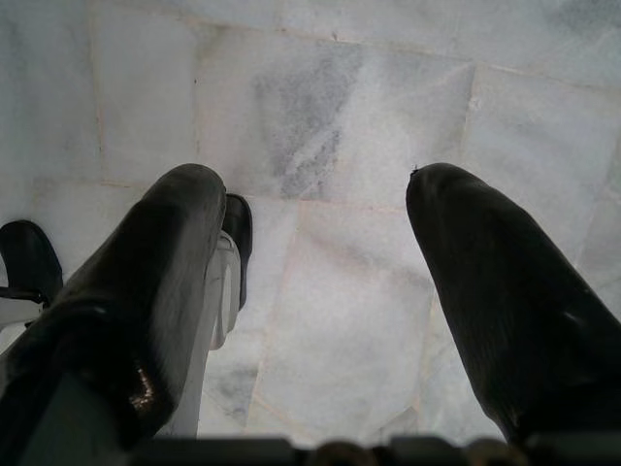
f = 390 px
From where the picture was taken, the grey-veined white marble floor located at x=340, y=116 is about 62.6 cm away.
As far as I can tell, point x=305, y=369 is 69.4 cm from the camera.
The z-distance from the camera to point x=374, y=109 is 62.8 cm.
Point x=539, y=39 is at a depth of 62.7 cm.
The vector from the grey-veined white marble floor located at x=340, y=116 to point x=408, y=268 has a length of 28.0 cm.
The estimated distance from point x=374, y=109 to point x=89, y=103 is 43.7 cm.
Point x=347, y=304 is at a depth of 68.0 cm.
